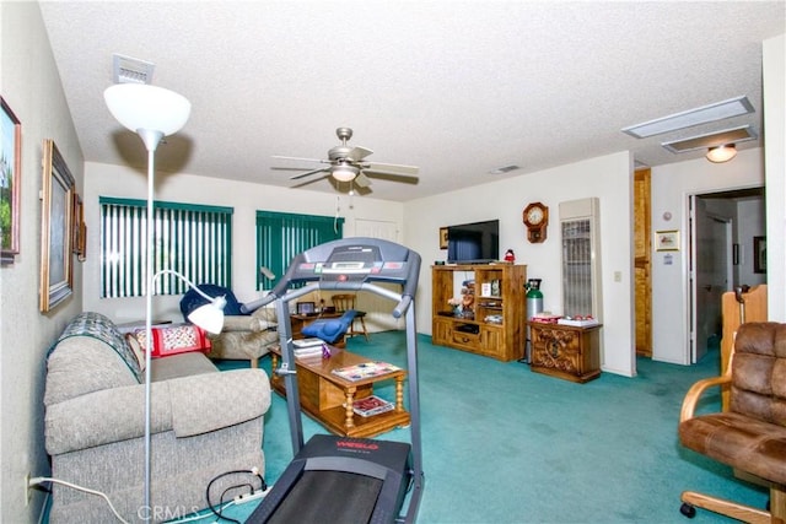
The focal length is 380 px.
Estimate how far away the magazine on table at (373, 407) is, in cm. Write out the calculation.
Opposite edges: (354, 413), (391, 402)
Physical span ≈ 29.4 cm
Span in the image = √((391 − 354)² + (413 − 402)²) = 39 px
Depth = focal length × physical span / span in the image = 380 × 29.4 / 39 = 286.5 cm
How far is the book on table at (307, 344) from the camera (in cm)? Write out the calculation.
Opposite edges: (293, 344), (323, 341)
Physical span ≈ 28.1 cm
Span in the image = √((323 − 293)² + (344 − 341)²) = 30 px
Depth = focal length × physical span / span in the image = 380 × 28.1 / 30 = 355.9 cm
